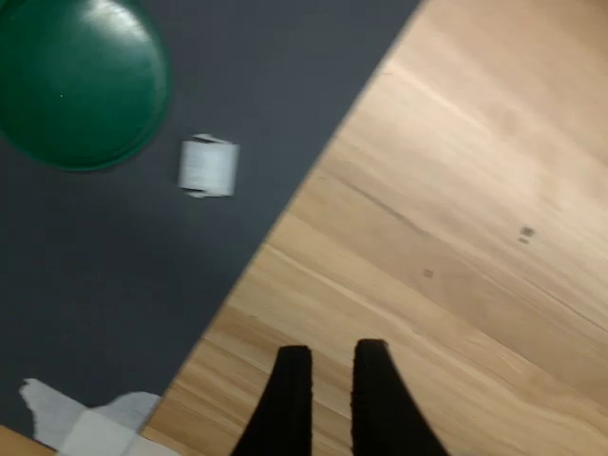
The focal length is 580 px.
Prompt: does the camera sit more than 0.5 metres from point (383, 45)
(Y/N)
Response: N

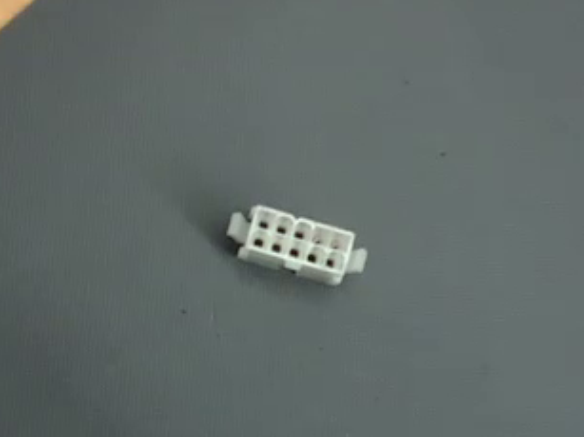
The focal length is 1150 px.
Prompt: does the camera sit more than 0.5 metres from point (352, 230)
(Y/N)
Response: N

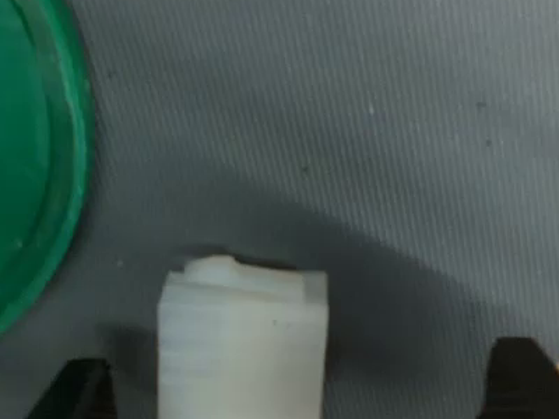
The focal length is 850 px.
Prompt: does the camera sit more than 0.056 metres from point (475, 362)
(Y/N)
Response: Y

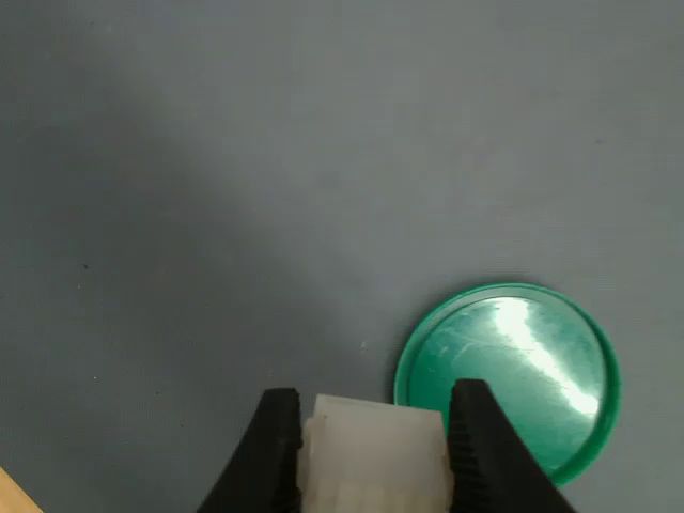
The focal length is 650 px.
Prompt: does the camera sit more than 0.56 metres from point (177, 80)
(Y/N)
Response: N

